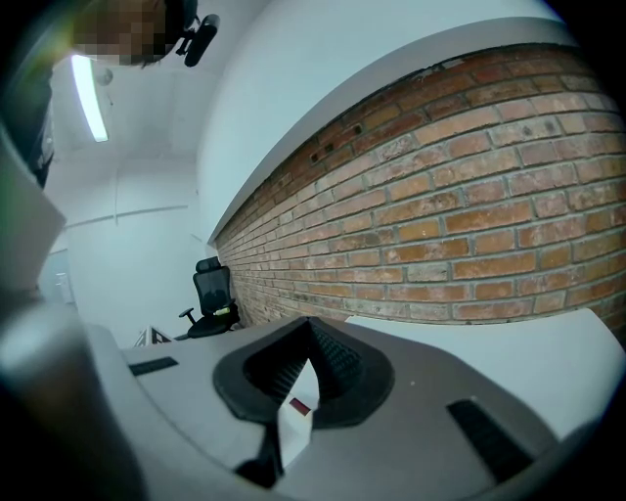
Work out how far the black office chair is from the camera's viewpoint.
152.2 centimeters
